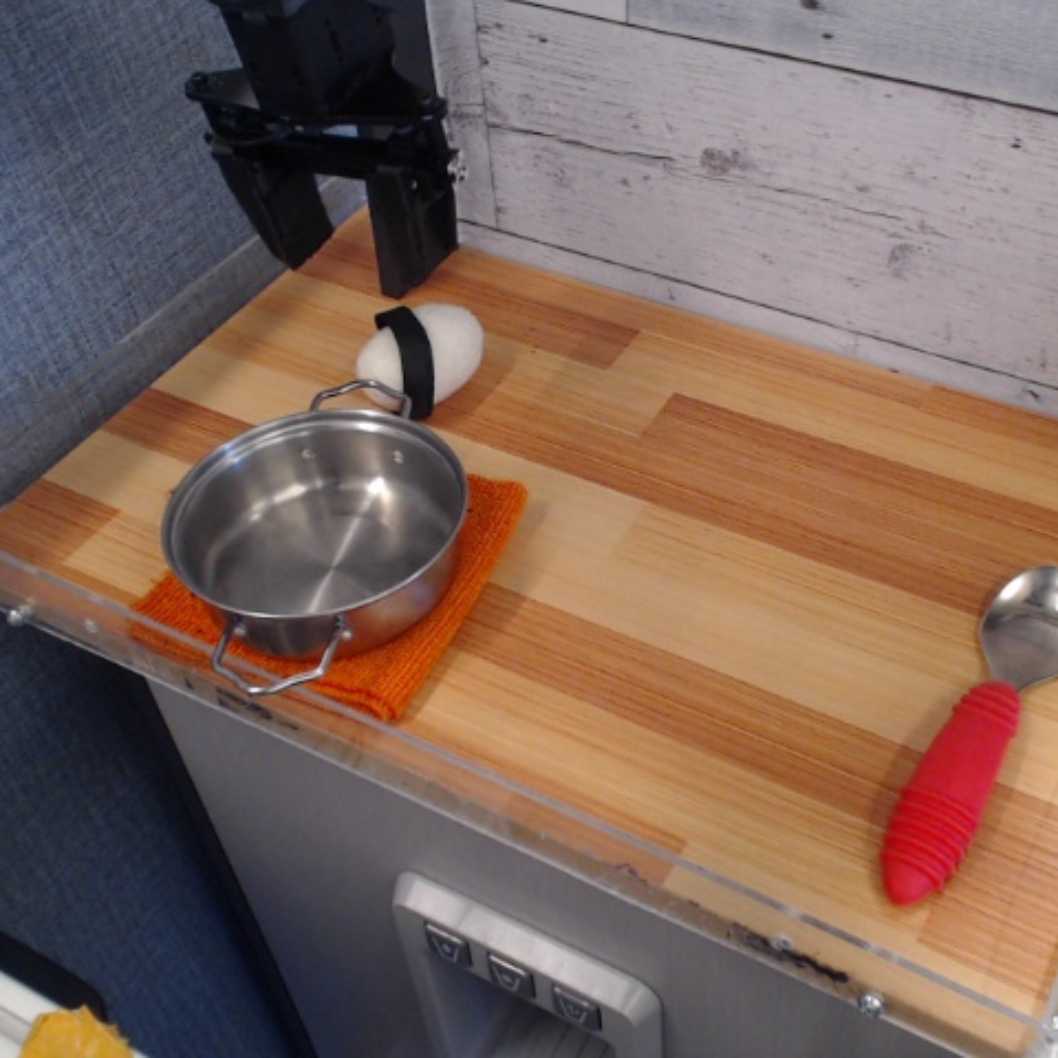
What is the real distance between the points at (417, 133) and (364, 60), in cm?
3.2
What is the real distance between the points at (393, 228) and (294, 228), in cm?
5.6
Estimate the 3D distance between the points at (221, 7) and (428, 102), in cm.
6.7
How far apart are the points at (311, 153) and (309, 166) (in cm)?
0.7
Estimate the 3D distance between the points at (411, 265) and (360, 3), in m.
0.086
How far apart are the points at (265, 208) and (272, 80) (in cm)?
5.5
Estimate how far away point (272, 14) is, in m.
0.407
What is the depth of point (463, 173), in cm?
44.5
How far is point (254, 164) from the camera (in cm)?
46.1
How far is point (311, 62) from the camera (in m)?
0.418
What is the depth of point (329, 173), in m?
0.459
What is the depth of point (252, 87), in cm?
43.3
